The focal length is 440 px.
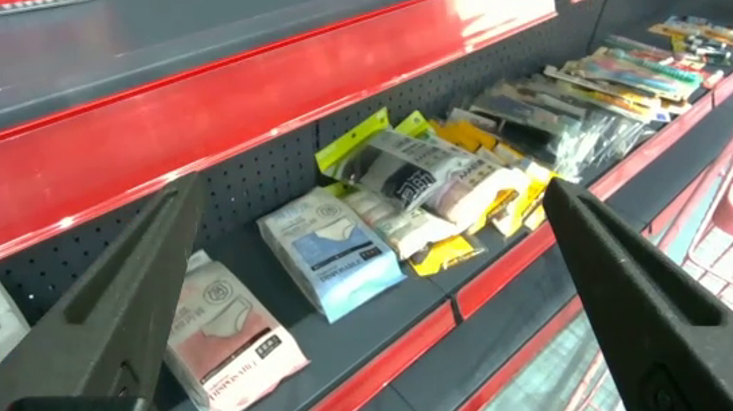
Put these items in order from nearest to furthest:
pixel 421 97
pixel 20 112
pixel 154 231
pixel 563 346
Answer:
pixel 154 231, pixel 20 112, pixel 421 97, pixel 563 346

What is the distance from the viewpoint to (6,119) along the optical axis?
15.2 cm

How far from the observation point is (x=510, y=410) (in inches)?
37.85

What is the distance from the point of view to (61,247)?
50.8 cm

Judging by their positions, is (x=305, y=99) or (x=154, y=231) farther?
(x=305, y=99)

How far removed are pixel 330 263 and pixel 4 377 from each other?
503 millimetres

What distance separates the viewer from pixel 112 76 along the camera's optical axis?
170mm

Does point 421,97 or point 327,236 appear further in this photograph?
point 421,97

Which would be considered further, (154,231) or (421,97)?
(421,97)

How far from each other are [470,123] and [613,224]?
71.4cm

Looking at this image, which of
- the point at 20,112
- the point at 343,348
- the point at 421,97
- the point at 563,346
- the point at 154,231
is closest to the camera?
the point at 154,231

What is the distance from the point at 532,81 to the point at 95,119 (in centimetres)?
92.1

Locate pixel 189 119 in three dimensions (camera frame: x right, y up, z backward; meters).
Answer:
(-0.077, 0.038, -0.190)

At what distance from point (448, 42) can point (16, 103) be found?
0.219 m

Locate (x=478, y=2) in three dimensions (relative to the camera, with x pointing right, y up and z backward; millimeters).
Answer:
(69, 126, -279)

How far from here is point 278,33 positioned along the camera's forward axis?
0.673 ft

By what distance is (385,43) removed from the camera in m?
0.242

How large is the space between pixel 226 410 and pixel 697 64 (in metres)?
1.258

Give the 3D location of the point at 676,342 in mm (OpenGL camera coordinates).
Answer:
(56, -25, -82)

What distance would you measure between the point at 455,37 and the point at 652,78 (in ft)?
2.953

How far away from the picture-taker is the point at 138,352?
0.283ft

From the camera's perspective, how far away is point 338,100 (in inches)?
9.13

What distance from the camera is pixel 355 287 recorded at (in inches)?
21.98
